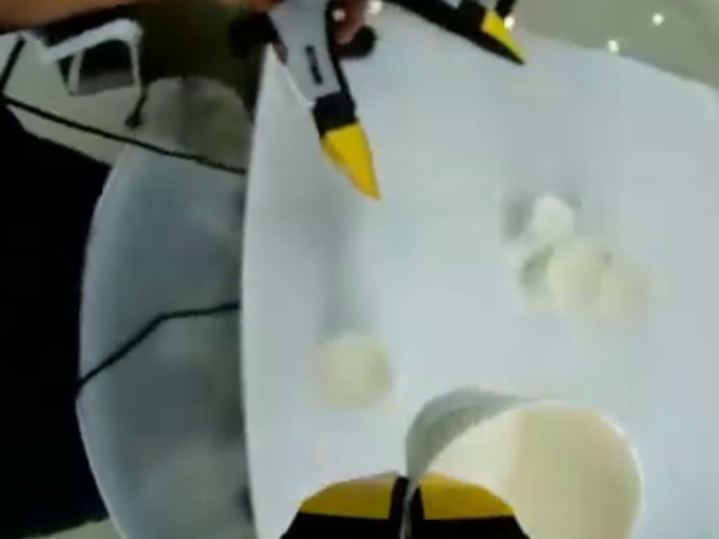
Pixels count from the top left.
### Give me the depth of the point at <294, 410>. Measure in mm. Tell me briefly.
Roughly 438 mm from the viewpoint.

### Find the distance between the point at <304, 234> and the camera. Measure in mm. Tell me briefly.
It's roughly 472 mm from the lens.

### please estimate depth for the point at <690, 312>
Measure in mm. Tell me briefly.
About 466 mm.

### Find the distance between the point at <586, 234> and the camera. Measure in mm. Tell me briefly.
I'd say 481 mm.

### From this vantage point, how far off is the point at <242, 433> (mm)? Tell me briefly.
Maybe 478 mm.

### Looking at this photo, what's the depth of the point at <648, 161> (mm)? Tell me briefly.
It's about 506 mm away.

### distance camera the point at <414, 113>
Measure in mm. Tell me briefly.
I'd say 504 mm.

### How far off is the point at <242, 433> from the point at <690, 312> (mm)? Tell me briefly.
They're about 665 mm apart.

